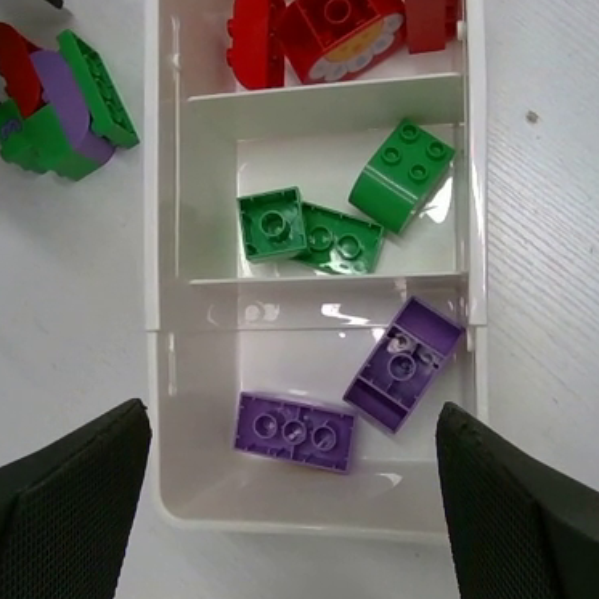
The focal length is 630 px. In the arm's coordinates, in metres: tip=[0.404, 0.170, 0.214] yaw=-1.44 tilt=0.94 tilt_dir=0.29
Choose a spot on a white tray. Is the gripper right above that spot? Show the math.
White tray: pixel (232, 325)
Spot straight below the gripper: (371, 393)
Gap right in the picture: about -0.080 m
Gap up in the picture: about 0.036 m
Picture right, in the arm's axes = (cos(yaw), sin(yaw)) = (cos(-1.44), sin(-1.44)) = (0.130, -0.991)
Picture up, in the arm's axes = (-sin(yaw), cos(yaw)) = (0.991, 0.130)
Move = gap right * picture right + gap up * picture up = -0.080 * (0.130, -0.991) + 0.036 * (0.991, 0.130) = (0.025, 0.084) m
Goal = tip + move = (0.404, 0.170) + (0.025, 0.084) = (0.429, 0.254) m
Length of the move = sqrt(0.025^2 + 0.084^2) = 0.088 m
Lined up (within 0.02 m)? 0.088 >= 0.02, so no
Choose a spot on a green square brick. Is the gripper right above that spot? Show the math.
Green square brick: pixel (407, 169)
Spot straight below the gripper: (371, 393)
Gap right in the picture: about 0.017 m
Gap up in the picture: about 0.111 m
Picture right, in the arm's axes = (cos(yaw), sin(yaw)) = (cos(-1.44), sin(-1.44)) = (0.130, -0.991)
Picture up, in the arm's axes = (-sin(yaw), cos(yaw)) = (0.991, 0.130)
Move = gap right * picture right + gap up * picture up = 0.017 * (0.130, -0.991) + 0.111 * (0.991, 0.130) = (0.112, -0.002) m
Goal = tip + move = (0.404, 0.170) + (0.112, -0.002) = (0.516, 0.168) m
Length of the move = sqrt(0.112^2 + (-0.002)^2) = 0.112 m
Lined up (within 0.02 m)? 0.112 >= 0.02, so no
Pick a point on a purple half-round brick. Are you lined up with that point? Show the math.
Purple half-round brick: pixel (61, 89)
Spot straight below the gripper: (371, 393)
Gap right in the picture: about -0.176 m
Gap up in the picture: about 0.167 m
Picture right, in the arm's axes = (cos(yaw), sin(yaw)) = (cos(-1.44), sin(-1.44)) = (0.130, -0.991)
Picture up, in the arm's axes = (-sin(yaw), cos(yaw)) = (0.991, 0.130)
Move = gap right * picture right + gap up * picture up = -0.176 * (0.130, -0.991) + 0.167 * (0.991, 0.130) = (0.143, 0.196) m
Goal = tip + move = (0.404, 0.170) + (0.143, 0.196) = (0.547, 0.366) m
Length of the move = sqrt(0.143^2 + 0.196^2) = 0.243 m
Lined up (within 0.02 m)? 0.243 >= 0.02, so no
